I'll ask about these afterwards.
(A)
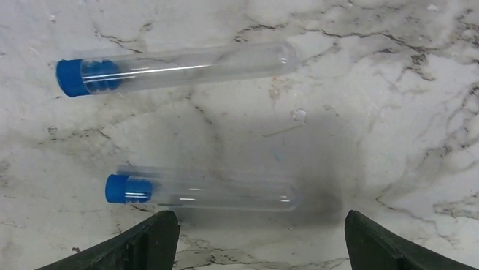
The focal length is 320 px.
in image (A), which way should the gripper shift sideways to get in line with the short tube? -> Left
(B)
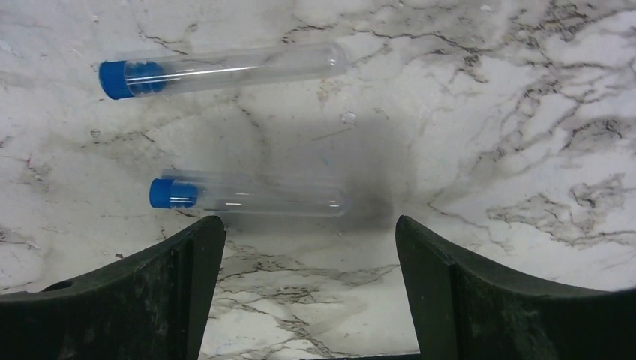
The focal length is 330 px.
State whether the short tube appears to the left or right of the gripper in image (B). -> Left
